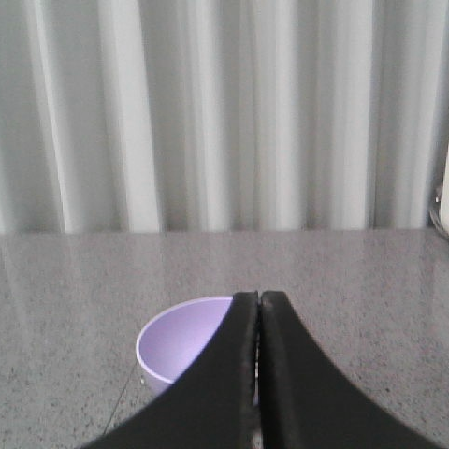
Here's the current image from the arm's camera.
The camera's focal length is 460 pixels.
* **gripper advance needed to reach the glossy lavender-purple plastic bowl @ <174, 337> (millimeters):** 263
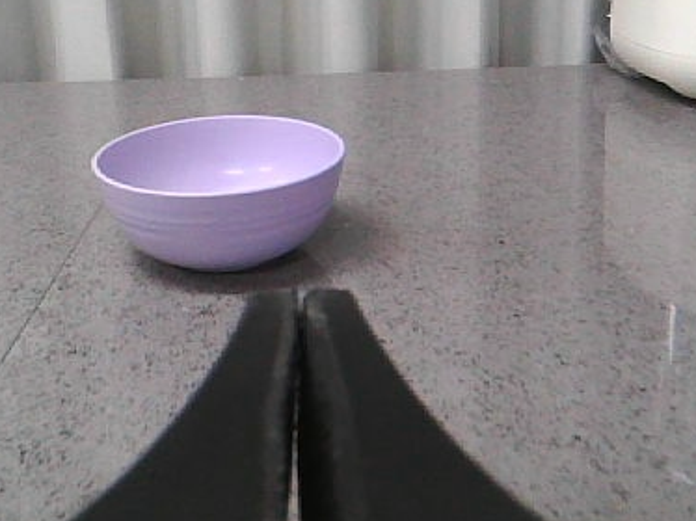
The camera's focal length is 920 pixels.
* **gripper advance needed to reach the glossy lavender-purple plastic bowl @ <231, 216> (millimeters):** 282
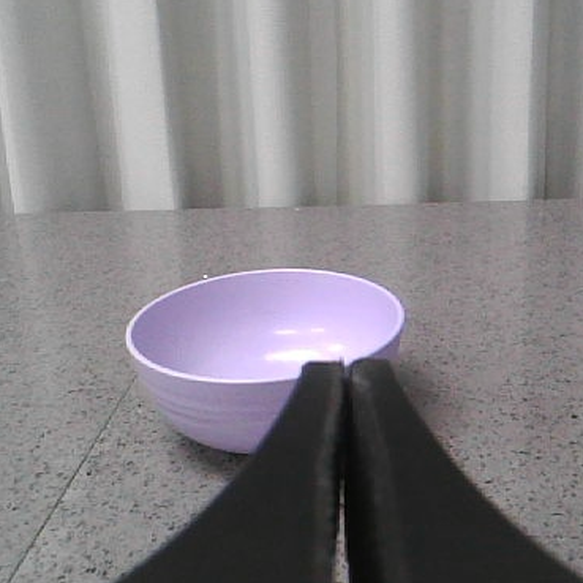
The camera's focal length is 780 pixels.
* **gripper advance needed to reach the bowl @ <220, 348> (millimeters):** 266
